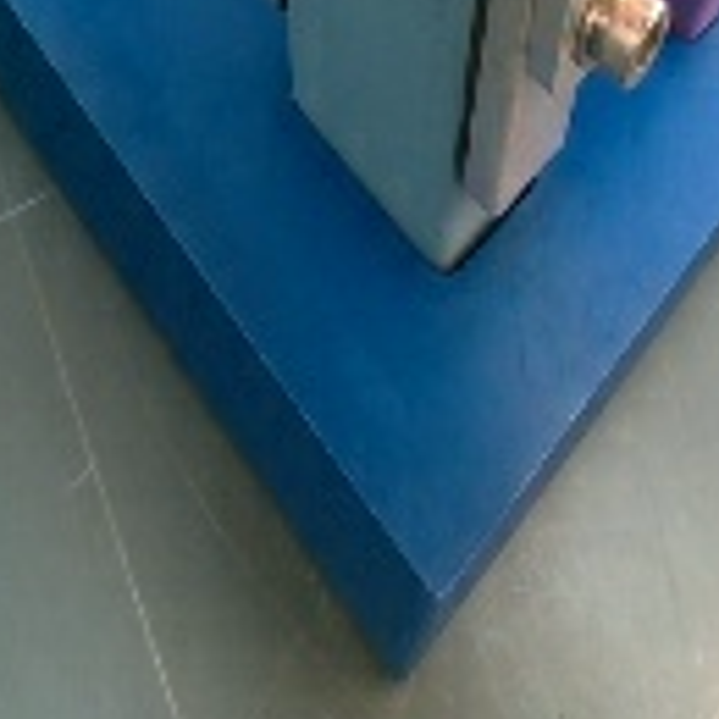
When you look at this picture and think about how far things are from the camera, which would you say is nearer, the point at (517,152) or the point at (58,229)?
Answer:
The point at (517,152).
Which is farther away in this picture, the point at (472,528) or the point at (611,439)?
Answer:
The point at (611,439).
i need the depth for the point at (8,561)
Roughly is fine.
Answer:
7 inches.
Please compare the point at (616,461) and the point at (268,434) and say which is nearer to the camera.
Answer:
The point at (268,434).
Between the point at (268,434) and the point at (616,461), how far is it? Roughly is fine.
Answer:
3 inches.
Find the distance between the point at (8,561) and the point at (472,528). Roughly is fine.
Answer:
4 inches.
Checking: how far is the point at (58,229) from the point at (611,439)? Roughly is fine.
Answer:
5 inches.
